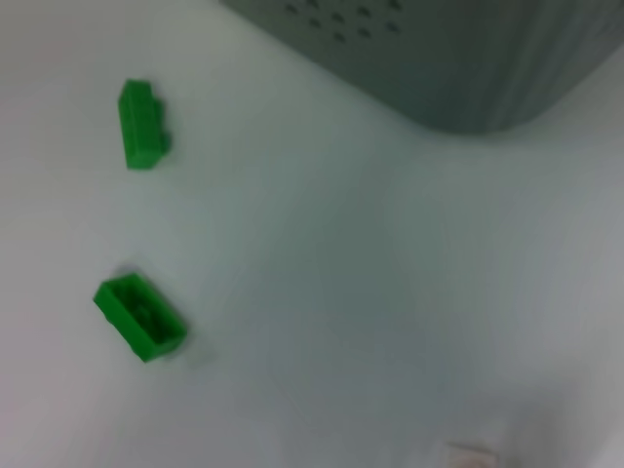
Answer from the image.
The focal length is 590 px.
Looking at this photo, is point (166,401) or point (169,25) farther from where the picture was taken? Tell me briefly.
It would be point (169,25).

depth from camera for point (261,448)
In m, please. Tell me briefly.
Roughly 0.207 m.

Guess how far point (110,311) is from the lens. In m, please. Tell me briefly.
Maybe 0.215 m.

Distance from point (70,362) to point (506,138) (m)? Tell me briefly.
That's roughly 0.186 m.

